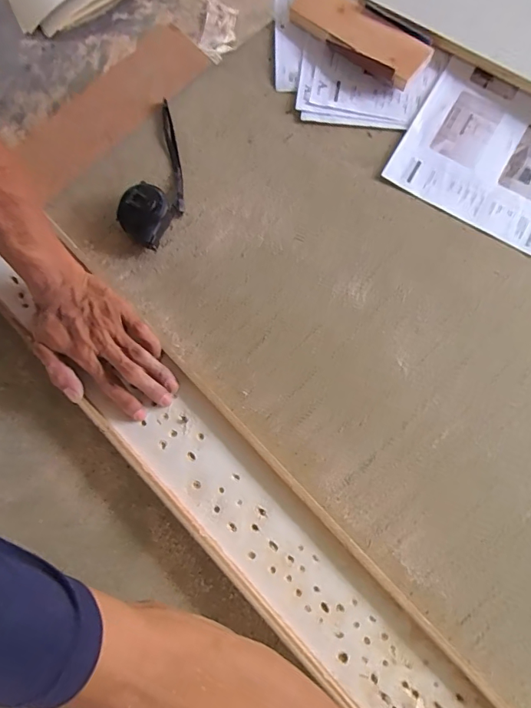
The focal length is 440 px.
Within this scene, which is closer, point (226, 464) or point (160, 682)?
point (160, 682)

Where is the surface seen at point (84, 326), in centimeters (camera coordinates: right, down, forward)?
(-18.8, -2.8, 46.0)

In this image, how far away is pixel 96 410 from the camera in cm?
47.4

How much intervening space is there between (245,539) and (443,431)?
0.798 feet

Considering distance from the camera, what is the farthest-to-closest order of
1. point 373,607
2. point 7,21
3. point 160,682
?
point 7,21, point 373,607, point 160,682

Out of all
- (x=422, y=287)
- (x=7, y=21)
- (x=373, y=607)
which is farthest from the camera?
(x=7, y=21)

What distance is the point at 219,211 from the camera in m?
0.547

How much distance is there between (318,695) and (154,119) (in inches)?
25.08

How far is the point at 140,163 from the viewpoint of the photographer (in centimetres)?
55.7

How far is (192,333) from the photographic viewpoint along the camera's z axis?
0.519 meters

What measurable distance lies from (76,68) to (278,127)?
1.350 m

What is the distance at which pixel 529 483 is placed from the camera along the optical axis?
0.476m

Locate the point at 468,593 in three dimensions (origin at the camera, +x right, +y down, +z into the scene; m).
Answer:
(0.211, 0.249, 0.461)

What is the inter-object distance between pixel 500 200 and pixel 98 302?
1.610ft

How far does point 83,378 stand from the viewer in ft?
1.542

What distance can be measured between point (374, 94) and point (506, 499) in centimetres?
51.4

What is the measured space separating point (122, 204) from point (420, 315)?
36.8 cm

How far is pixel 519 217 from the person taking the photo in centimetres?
54.1

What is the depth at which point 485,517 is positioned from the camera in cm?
47.2

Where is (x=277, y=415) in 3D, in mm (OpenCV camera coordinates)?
(13, 69, 502)

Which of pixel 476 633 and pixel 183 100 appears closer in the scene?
pixel 476 633

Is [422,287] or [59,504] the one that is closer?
[59,504]

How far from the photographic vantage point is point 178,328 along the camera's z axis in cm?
52.0
